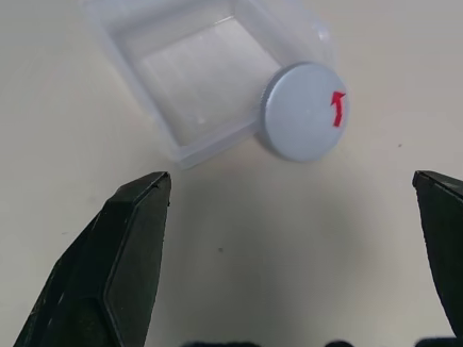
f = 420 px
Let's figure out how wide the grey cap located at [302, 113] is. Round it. Around 0.04 metres.
